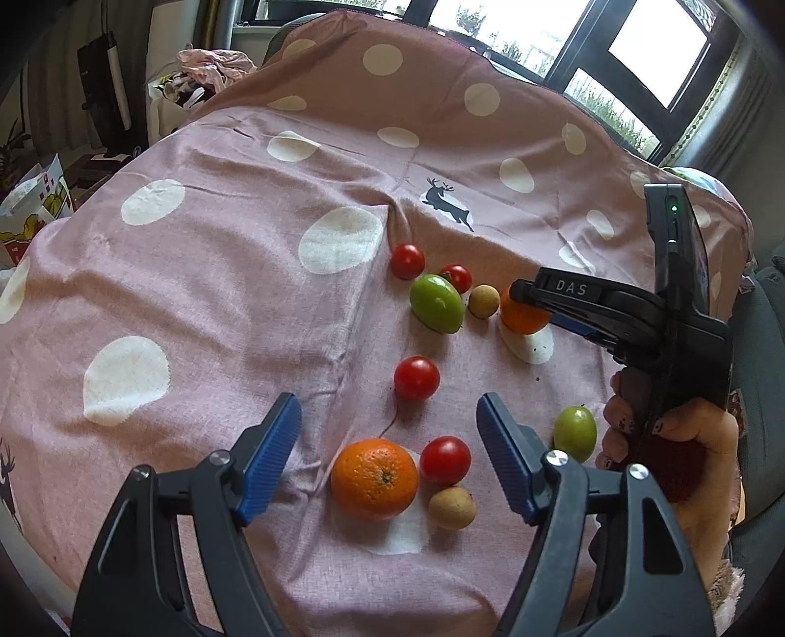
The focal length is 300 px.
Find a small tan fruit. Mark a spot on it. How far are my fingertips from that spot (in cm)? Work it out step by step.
Where the fingertips would meet: at (392, 398), depth ≈ 13.1 cm
Small tan fruit: at (484, 302), depth ≈ 23.5 cm
Ahead = object depth − fingertip depth = 23.5 − 13.1 = 10.4 cm
Right of the fingertips ≈ 7.3 cm
Down from the fingertips ≈ -5.0 cm
Distance = √(ahead² + right² + down²) = √(10.4² + 7.3² + (-5.0)²) = 13.7 cm
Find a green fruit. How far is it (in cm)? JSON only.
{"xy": [435, 304], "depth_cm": 20.5}
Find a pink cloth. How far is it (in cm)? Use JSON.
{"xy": [206, 304], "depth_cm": 17.2}
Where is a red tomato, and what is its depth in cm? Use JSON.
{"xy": [445, 459], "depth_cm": 14.4}
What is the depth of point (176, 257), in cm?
18.0
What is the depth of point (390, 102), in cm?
40.7
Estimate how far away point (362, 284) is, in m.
0.186
